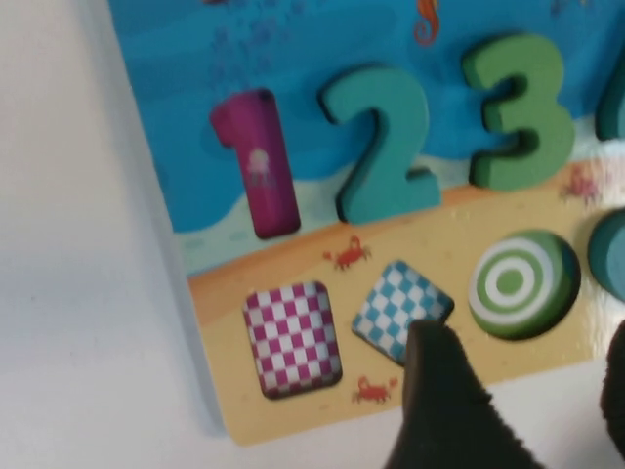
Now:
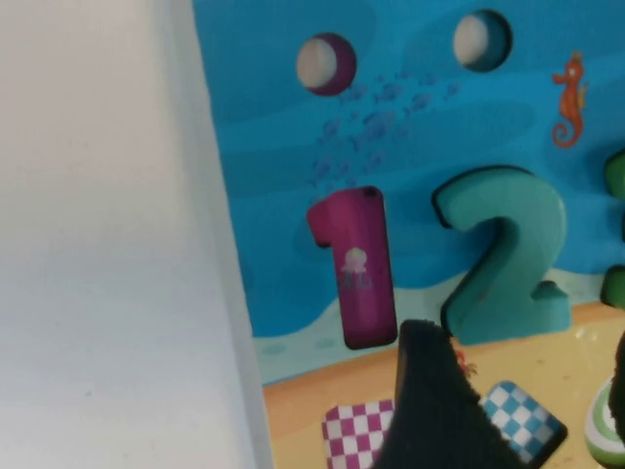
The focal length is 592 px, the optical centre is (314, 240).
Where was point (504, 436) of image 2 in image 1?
[402, 313]
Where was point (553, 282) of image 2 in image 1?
[427, 167]
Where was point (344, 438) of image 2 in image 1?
[265, 323]
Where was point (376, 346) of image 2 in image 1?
[282, 235]
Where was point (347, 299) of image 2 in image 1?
[254, 196]
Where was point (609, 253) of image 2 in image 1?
[473, 139]
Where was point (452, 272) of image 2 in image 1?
[342, 163]
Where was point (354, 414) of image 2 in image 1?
[272, 301]
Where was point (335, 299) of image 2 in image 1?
[243, 194]
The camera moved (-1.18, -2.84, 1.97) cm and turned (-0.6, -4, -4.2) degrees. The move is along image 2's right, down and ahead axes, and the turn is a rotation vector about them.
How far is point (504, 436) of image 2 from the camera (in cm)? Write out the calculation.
In image 1: (402, 313)
Lens distortion: small
Corrected for the turn = (402, 313) rotated by (0.6, 4, 4.2) degrees = (439, 315)
Disparity in y = 315 - 436 = -121 px
Pixels from centre = 315 - 240 = 75 px
Depth = (focal length × move down - pixels from centre × move ahead) / disparity = (592 × (-2.84) - 75 × 1.97) / (-121) = (-1681.28 - 147.75) / (-121) = -1829.03 / (-121) = 15.1 cm
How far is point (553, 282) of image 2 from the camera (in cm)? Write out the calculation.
In image 1: (427, 167)
Lens distortion: small
Corrected for the turn = (427, 167) rotated by (0.6, 4, 4.2) degrees = (476, 170)
Disparity in y = 170 - 282 = -112 px
Pixels from centre = 170 - 240 = -70 px
Depth = (focal length × move down - pixels from centre × move ahead) / disparity = (592 × (-2.84) - (-70) × 1.97) / (-112) = (-1681.28 - (-137.9)) / (-112) = -1543.38 / (-112) = 13.8 cm
